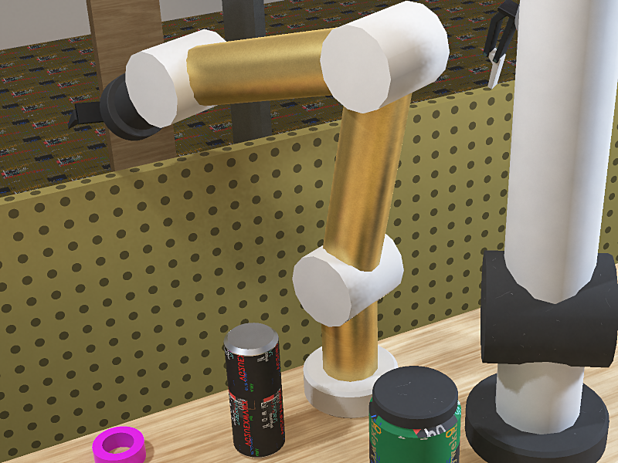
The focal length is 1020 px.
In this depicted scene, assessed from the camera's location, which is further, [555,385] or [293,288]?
[293,288]

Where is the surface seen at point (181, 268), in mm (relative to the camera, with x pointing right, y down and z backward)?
(-166, 48, -1324)

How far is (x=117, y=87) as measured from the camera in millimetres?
1128

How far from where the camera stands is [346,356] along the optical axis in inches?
41.67

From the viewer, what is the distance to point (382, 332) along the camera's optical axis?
153.2 cm

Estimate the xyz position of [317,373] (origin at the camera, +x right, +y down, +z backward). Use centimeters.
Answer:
(0.9, 15.2, -108.7)

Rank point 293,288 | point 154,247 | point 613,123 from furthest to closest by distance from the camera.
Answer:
point 613,123
point 293,288
point 154,247

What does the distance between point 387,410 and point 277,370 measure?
0.140 metres

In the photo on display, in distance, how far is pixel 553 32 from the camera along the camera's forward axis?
2.610 ft

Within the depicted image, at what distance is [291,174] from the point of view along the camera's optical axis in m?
1.339

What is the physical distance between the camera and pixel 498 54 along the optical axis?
1.214 m

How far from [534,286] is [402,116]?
19.3 cm

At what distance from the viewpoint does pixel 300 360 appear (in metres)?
1.483

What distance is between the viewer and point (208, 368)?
1413 millimetres

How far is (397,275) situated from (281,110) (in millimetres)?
3237

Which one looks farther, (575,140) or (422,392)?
(422,392)

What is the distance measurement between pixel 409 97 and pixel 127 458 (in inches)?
17.65

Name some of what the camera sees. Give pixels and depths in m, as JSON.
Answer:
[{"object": "can", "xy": [255, 390], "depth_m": 0.979}]
